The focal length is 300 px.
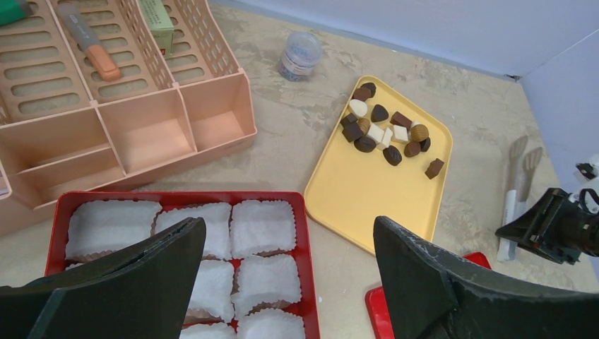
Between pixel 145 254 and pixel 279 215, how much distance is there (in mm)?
300

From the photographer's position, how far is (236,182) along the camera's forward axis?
0.406 meters

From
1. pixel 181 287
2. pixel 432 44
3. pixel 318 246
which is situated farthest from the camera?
pixel 432 44

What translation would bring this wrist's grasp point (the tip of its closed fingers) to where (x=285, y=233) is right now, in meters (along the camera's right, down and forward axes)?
(-0.016, 0.053, 0.239)

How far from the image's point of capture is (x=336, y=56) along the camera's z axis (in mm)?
563

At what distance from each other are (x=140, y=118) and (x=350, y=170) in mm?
300

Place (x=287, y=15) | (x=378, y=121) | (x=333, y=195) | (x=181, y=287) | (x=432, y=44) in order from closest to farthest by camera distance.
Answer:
(x=181, y=287) < (x=333, y=195) < (x=378, y=121) < (x=287, y=15) < (x=432, y=44)

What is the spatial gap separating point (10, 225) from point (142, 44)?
253 millimetres

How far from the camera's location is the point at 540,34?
0.677 meters

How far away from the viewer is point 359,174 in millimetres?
483

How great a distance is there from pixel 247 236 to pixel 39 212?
20.8 centimetres

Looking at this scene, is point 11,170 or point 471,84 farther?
point 471,84

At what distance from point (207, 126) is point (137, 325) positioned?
0.356m

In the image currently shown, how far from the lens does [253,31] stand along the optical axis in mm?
513

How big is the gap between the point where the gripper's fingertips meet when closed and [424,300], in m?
0.076

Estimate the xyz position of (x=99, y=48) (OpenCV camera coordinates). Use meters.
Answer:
(-0.258, -0.157, 0.380)

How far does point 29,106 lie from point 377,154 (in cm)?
47.2

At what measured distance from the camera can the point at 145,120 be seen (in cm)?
35.3

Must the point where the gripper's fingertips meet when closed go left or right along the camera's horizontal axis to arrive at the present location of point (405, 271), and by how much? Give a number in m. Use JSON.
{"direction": "right", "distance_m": 0.042}

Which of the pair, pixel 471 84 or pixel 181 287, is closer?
pixel 181 287

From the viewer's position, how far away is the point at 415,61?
2.123 ft

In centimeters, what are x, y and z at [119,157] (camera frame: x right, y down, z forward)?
(-20.9, -1.7, 34.2)

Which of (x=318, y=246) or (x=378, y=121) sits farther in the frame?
(x=378, y=121)

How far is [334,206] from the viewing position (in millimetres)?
447

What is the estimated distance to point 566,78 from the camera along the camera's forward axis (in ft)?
2.348

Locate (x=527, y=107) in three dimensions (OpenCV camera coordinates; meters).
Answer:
(0.558, -0.162, 0.750)

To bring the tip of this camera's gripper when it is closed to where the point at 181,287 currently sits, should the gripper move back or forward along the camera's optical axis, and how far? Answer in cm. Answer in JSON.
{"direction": "back", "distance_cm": 3.0}
